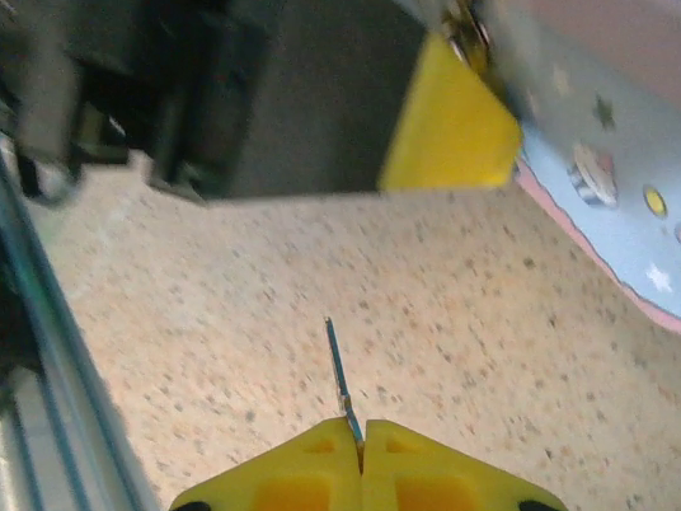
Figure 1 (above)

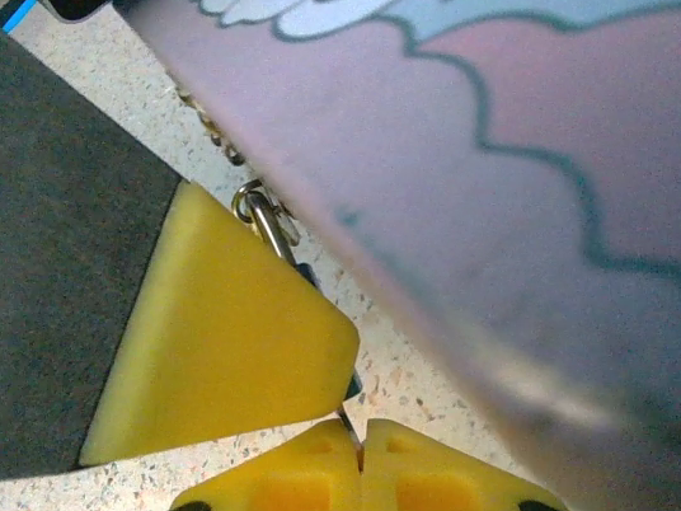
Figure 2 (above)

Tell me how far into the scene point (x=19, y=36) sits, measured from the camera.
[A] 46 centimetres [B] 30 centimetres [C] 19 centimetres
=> A
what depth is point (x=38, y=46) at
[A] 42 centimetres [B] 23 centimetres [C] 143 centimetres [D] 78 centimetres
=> A
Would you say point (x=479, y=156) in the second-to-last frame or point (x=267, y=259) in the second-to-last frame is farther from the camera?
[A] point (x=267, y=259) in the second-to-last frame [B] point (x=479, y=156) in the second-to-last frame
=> A
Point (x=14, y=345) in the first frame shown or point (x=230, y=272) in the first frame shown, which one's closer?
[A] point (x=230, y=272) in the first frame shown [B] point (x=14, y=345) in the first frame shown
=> A
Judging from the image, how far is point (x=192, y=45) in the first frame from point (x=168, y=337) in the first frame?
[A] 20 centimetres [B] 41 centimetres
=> A
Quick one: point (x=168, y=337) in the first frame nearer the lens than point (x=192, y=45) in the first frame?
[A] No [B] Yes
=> A
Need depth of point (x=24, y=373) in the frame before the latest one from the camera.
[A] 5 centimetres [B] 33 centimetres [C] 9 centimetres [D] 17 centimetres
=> B
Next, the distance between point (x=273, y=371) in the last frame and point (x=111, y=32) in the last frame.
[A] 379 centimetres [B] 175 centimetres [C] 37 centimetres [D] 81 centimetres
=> C
